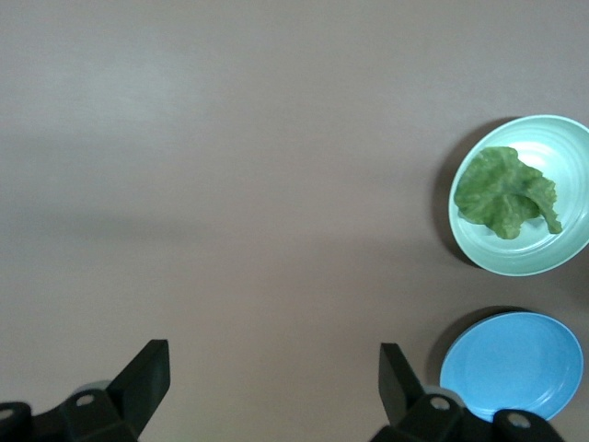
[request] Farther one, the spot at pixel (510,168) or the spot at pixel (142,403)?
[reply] spot at pixel (510,168)
